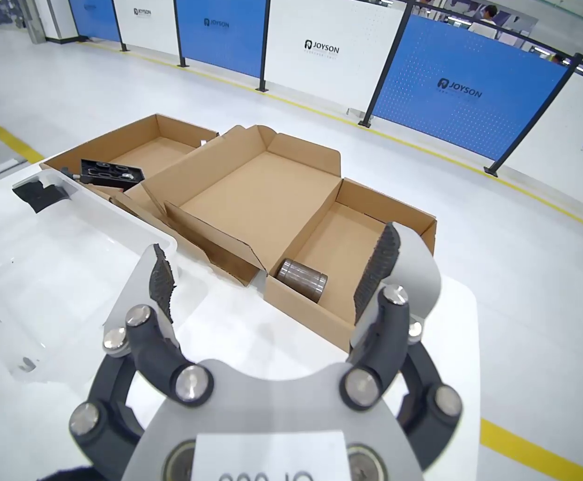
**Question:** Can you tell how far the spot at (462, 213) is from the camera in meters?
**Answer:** about 1.65 m

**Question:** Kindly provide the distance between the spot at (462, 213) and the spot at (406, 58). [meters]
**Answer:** about 1.50 m

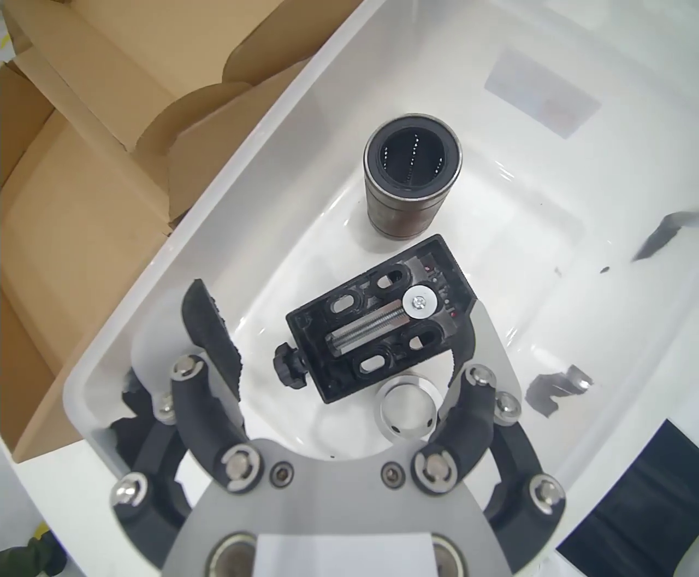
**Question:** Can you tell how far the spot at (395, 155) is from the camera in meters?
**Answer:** about 0.14 m

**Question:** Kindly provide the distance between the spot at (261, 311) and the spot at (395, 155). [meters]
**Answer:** about 0.15 m

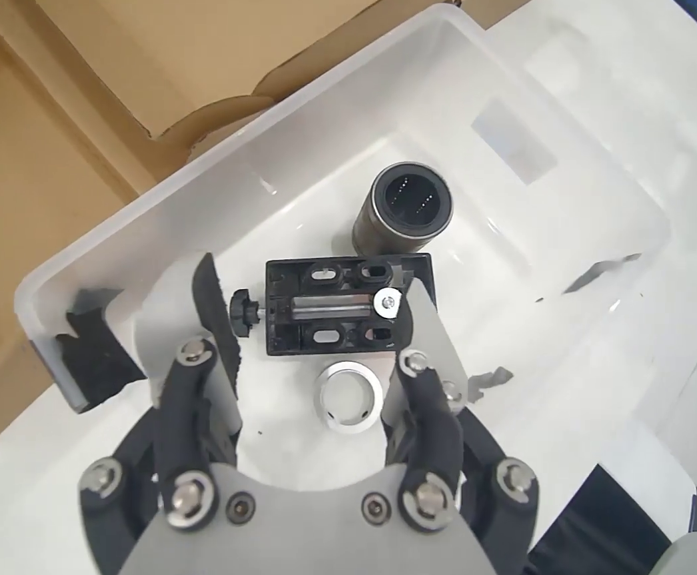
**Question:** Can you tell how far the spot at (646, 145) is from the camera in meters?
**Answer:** about 0.33 m

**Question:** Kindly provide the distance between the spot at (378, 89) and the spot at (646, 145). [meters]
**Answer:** about 0.30 m

